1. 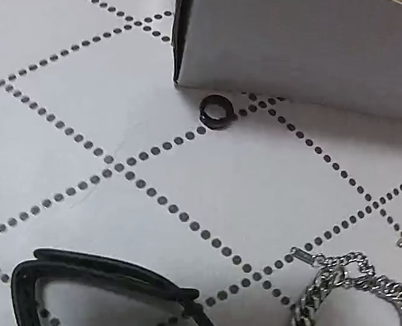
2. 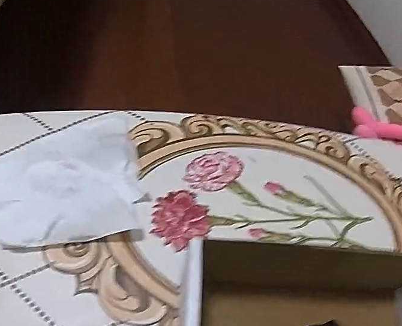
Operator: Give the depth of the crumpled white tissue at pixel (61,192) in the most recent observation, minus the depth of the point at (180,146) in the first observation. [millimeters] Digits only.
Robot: 119
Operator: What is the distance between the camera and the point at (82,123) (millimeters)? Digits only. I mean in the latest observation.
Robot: 286
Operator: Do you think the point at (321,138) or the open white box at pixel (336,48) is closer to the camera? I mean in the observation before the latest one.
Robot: open white box at pixel (336,48)
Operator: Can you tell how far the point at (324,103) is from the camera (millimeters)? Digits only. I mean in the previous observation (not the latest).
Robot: 154
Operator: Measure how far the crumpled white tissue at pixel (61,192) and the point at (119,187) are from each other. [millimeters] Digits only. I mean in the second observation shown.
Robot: 44
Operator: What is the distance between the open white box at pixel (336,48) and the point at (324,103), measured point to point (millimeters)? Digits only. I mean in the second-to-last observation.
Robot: 43
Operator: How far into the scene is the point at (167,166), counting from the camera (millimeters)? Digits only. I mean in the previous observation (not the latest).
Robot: 135
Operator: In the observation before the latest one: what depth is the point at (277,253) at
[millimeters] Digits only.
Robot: 132
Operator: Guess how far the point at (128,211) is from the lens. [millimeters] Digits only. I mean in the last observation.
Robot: 257
